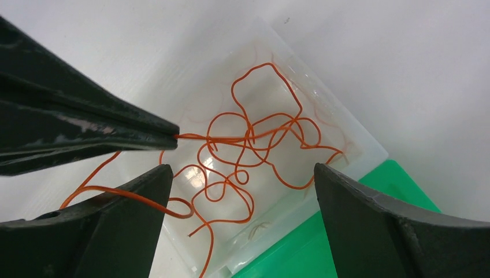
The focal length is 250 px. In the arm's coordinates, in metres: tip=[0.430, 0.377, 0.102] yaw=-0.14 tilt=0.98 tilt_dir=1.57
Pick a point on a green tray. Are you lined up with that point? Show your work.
Green tray: pixel (286, 258)
Going straight down, the gripper lands at: (260, 165)
Error right in the image ≈ 0.026 m
Error up in the image ≈ -0.055 m
Image right, in the arm's axes = (cos(yaw), sin(yaw)) = (cos(-0.14), sin(-0.14)) = (0.990, -0.140)
Image up, in the arm's axes = (-sin(yaw), cos(yaw)) = (0.140, 0.990)
Move = error right * image right + error up * image up = 0.026 * (0.990, -0.140) + (-0.055) * (0.140, 0.990) = (0.018, -0.058) m
Goal = tip + move = (0.430, 0.377) + (0.018, -0.058) = (0.448, 0.319) m
Length of the move = sqrt(0.018^2 + (-0.058)^2) = 0.061 m
Lined up (within 0.02 m)? 0.061 >= 0.02, so no
